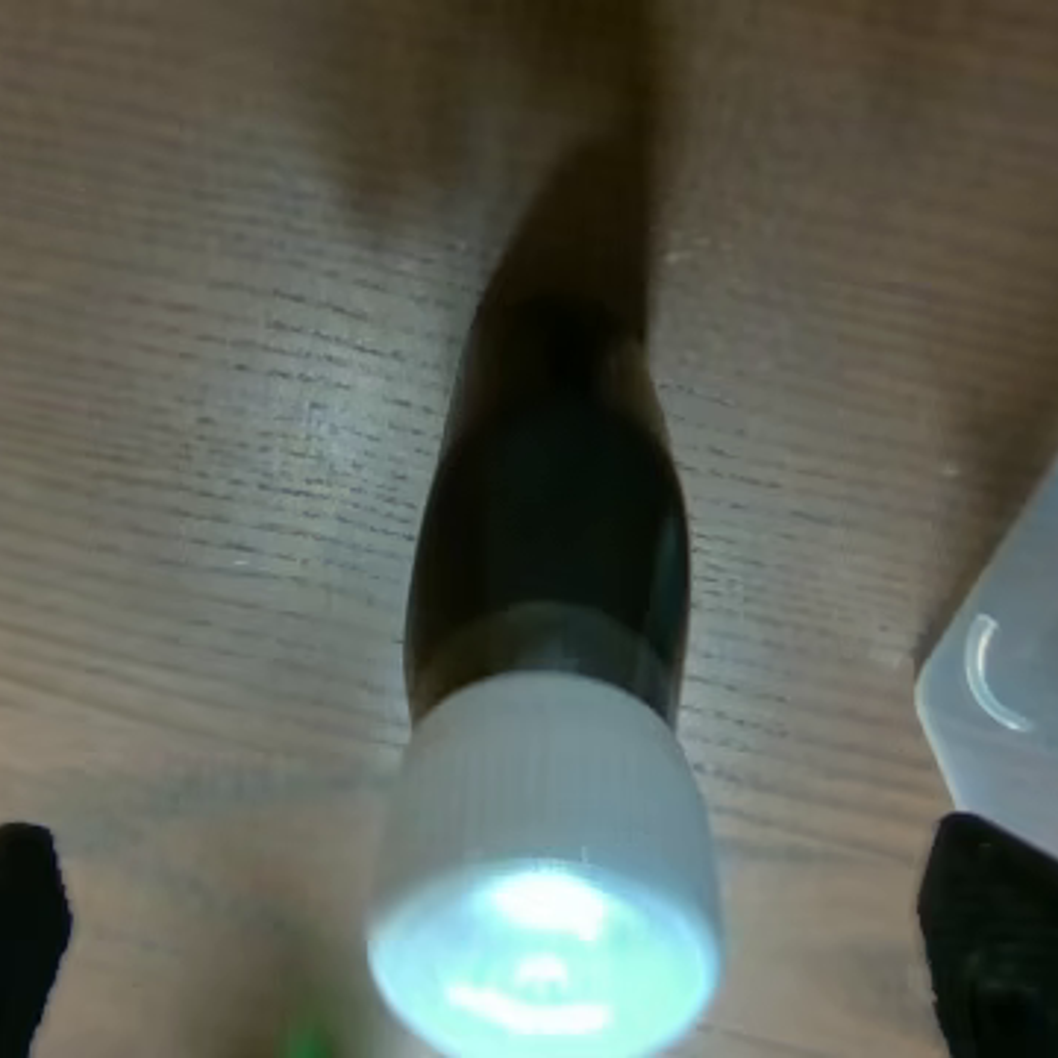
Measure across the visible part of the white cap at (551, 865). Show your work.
True size ≈ 2.7 cm
Edge pixels: (380, 865), (715, 865)
Size in pixels = 715 - 380 = 335 px
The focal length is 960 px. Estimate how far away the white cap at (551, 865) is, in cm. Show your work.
Distance = focal length × true size / size in pixels = 960 × 2.7 / 335 = 7.7 cm
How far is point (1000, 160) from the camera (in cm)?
14.7
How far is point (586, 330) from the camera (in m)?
0.154
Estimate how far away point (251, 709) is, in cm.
21.2
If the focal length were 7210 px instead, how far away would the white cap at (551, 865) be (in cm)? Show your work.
Distance = focal length × true size / size in pixels = 7210 × 2.7 / 335 = 58.1 cm
